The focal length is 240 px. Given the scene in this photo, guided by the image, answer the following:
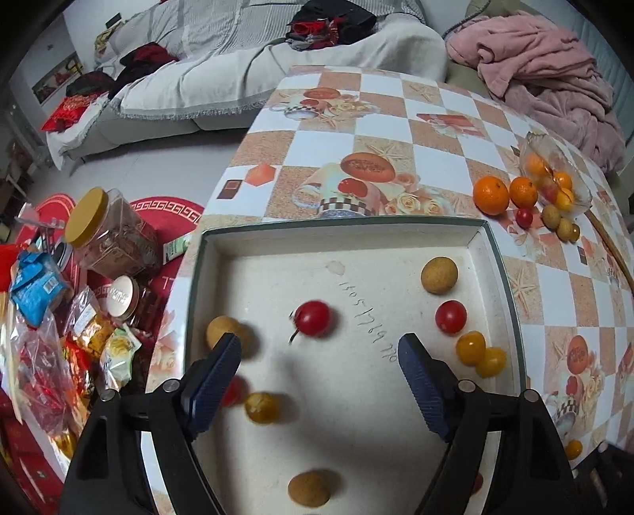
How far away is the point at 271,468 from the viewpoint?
0.12 metres

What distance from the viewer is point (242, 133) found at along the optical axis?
1067 millimetres

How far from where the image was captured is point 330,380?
0.467ft

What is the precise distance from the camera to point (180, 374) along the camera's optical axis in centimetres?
14.7

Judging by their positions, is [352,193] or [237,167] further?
[237,167]

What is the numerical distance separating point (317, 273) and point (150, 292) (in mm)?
336

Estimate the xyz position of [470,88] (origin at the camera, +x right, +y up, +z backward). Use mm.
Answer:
(438, 531, -459)

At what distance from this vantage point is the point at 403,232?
0.540 ft

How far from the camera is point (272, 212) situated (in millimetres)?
200

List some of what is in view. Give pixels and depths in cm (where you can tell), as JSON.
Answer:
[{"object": "red tomato", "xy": [313, 324], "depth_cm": 14.2}, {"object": "white tray", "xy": [482, 254], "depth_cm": 16.1}, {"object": "glass bowl", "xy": [571, 174]}]

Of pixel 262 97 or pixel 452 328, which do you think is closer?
pixel 452 328

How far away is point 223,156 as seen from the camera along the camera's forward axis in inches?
40.10

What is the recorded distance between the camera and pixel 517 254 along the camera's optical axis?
178 millimetres

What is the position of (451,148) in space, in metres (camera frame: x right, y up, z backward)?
(0.158, 0.146, -0.235)

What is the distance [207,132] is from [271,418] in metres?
1.44

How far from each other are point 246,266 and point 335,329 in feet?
0.26

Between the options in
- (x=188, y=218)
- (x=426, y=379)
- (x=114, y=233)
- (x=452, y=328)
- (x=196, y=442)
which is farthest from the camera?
(x=188, y=218)

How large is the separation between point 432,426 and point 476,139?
340 millimetres
